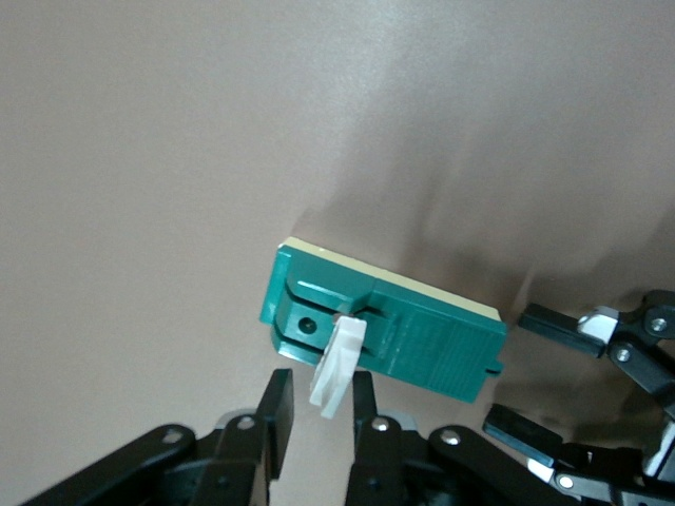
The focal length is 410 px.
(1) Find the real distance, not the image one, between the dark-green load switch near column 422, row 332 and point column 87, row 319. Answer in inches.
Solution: around 8.5 inches
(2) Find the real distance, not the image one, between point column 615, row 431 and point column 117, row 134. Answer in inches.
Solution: around 12.7 inches
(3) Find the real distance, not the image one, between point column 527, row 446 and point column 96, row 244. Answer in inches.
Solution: around 10.6 inches
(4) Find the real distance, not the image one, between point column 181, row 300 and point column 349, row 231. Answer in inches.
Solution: around 4.5 inches
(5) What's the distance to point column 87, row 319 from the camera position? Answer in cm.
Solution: around 26.5 centimeters
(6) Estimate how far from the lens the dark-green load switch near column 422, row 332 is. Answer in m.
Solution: around 0.193 meters
